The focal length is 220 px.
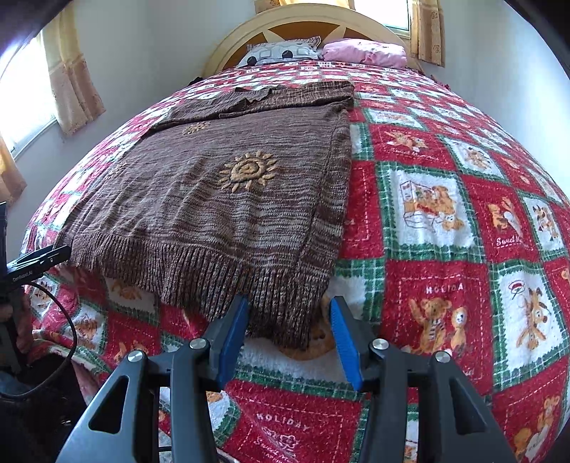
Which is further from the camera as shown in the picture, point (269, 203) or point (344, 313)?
point (269, 203)

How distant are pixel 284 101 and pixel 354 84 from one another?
28.1 cm

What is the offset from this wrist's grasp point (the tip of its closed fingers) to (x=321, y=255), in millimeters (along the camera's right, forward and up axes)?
(19, 1, 30)

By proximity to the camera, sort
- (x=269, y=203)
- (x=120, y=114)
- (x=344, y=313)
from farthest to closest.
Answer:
(x=120, y=114) > (x=269, y=203) > (x=344, y=313)

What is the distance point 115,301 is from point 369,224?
0.866ft

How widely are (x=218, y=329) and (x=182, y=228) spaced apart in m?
0.096

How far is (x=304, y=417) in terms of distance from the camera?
0.344ft

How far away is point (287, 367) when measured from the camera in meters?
0.122

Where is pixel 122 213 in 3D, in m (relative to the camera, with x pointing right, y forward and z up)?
(-0.185, 0.193, 0.036)

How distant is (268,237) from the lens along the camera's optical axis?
0.142 metres

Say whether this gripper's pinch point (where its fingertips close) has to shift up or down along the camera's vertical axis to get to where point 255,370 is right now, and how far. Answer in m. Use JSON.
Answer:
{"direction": "down", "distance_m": 0.043}

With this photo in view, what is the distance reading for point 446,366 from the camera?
5.4 cm

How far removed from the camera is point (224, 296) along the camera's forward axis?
0.128 meters

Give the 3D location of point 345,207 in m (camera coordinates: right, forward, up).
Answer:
(0.042, 0.153, 0.027)

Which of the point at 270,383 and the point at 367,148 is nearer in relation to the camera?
the point at 270,383

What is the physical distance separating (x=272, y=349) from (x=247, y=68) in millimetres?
1597

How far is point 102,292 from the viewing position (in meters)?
0.182

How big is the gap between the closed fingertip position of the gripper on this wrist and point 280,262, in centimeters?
2.7

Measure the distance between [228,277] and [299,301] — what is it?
0.045 metres

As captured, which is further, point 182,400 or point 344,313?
point 344,313

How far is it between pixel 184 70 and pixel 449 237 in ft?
7.911

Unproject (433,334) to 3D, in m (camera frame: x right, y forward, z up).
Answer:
(0.089, 0.104, -0.054)

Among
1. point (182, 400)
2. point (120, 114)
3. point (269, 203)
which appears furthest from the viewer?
point (120, 114)

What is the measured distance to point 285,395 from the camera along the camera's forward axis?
114 millimetres

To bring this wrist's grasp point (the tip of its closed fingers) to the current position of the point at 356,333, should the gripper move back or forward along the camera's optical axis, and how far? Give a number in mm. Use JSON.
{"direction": "back", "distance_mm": 50}

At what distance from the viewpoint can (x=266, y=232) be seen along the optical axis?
0.144 m

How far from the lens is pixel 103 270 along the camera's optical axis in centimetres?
15.6
